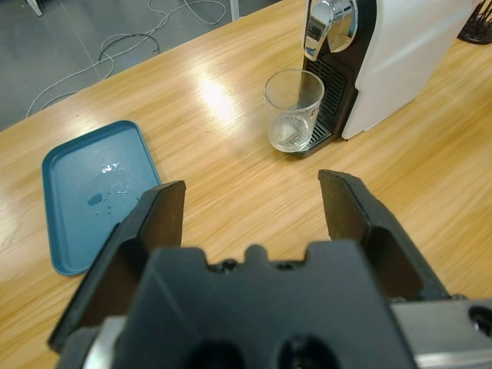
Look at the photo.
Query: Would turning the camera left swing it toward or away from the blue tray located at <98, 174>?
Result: toward
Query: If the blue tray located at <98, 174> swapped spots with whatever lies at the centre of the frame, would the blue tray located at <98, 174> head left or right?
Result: right
